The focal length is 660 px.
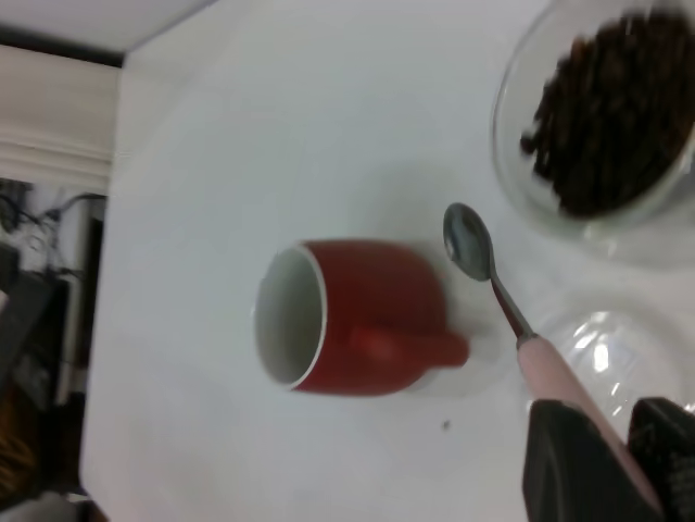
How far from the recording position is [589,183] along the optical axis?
0.247 m

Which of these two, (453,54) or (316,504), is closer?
(453,54)

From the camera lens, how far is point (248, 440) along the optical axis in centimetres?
56.1

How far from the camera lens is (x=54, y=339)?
131.1 centimetres

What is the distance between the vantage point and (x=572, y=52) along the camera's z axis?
10.16 inches

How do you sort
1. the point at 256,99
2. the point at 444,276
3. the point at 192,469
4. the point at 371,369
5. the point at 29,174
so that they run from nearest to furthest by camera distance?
the point at 371,369
the point at 444,276
the point at 256,99
the point at 192,469
the point at 29,174

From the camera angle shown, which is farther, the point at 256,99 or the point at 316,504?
the point at 256,99

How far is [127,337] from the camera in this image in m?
0.812

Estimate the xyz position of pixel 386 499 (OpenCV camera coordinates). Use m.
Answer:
(0.028, 0.146, 0.419)

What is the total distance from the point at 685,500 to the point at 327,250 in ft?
0.844

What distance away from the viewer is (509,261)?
1.157 ft

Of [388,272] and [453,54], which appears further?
[453,54]

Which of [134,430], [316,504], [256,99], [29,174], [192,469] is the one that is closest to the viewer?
[316,504]

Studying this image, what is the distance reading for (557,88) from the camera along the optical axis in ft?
0.843

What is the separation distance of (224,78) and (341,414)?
358 millimetres

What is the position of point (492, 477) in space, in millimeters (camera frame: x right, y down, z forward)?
(80, 112, 354)

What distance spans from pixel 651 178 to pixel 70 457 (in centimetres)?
179.7

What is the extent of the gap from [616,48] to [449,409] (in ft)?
0.708

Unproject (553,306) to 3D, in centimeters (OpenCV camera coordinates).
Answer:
(10.5, 1.9, 33.0)

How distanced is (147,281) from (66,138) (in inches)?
9.83

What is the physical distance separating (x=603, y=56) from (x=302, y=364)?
0.219m

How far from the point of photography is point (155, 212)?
30.18 inches

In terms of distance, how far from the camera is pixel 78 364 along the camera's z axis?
4.344 ft
